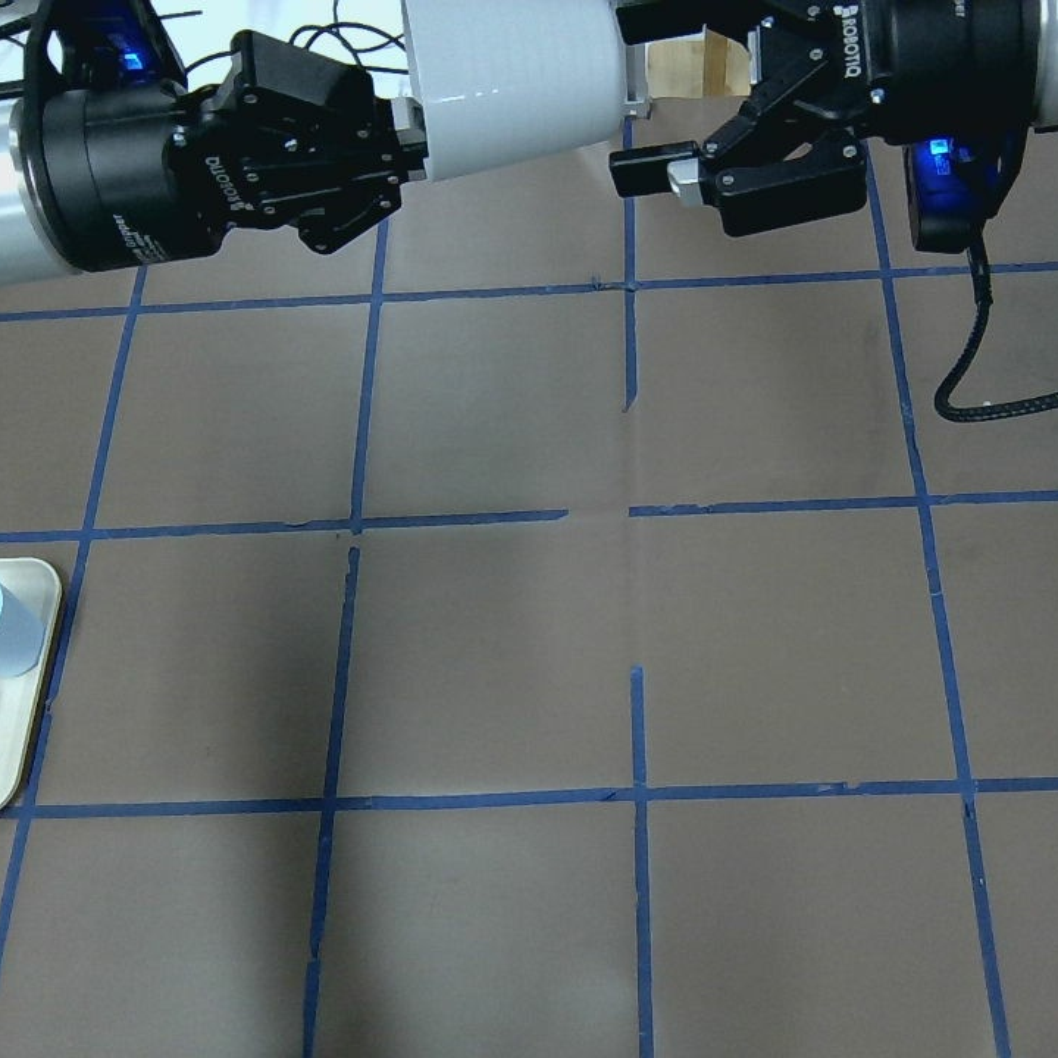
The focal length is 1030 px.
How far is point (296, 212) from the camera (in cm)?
46.8
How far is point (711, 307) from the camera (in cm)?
96.5
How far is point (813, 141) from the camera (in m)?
0.408
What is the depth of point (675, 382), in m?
0.938
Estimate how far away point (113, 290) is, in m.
1.014
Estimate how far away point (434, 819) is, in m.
0.787
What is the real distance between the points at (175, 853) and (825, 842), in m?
0.494
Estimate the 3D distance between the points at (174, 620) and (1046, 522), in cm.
73.9
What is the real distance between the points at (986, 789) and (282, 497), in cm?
63.0
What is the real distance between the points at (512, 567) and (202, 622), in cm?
26.5
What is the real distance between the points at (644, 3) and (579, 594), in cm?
49.2
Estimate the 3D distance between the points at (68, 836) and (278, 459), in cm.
35.0
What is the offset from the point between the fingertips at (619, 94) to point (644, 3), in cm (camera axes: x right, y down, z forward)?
1.1, -4.4, 0.7
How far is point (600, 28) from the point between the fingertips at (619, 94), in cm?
4.6
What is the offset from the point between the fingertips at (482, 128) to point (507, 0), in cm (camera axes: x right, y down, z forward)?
1.7, -2.7, -6.0
